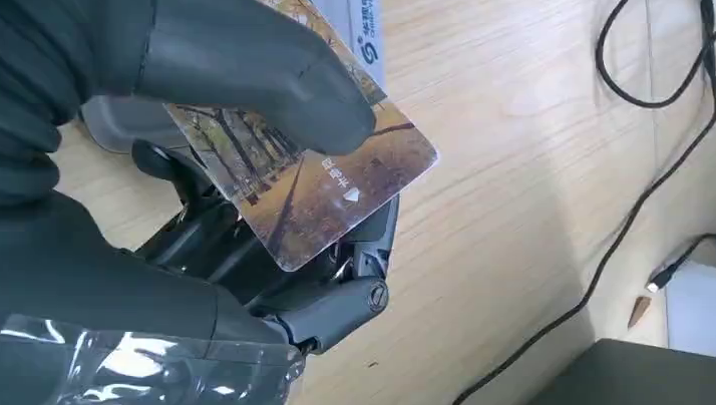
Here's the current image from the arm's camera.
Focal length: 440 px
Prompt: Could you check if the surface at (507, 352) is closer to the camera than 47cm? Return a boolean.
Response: True

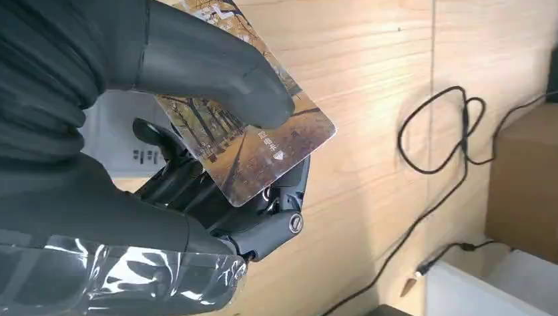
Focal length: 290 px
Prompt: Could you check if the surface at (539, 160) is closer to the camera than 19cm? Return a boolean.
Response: False

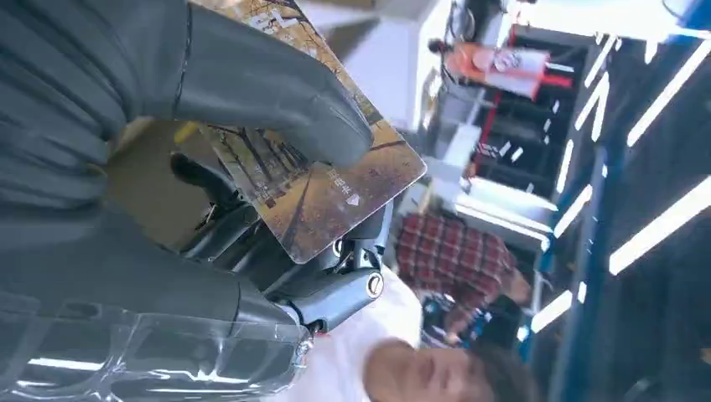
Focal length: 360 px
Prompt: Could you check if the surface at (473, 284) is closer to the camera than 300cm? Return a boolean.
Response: True

